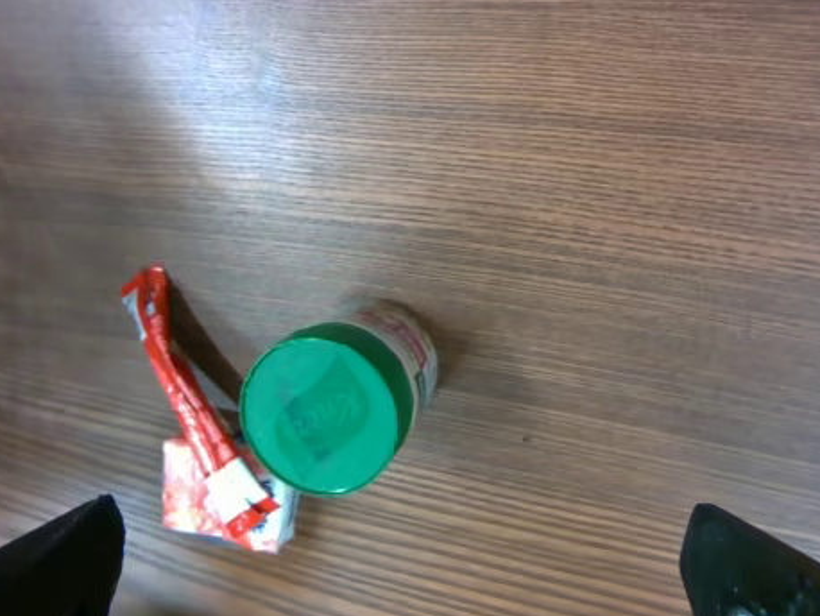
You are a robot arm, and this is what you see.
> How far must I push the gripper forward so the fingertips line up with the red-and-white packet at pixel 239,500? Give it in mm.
158 mm
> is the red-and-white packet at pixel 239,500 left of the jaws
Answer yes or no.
yes
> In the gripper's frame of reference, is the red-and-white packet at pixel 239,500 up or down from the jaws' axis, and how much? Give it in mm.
137 mm down
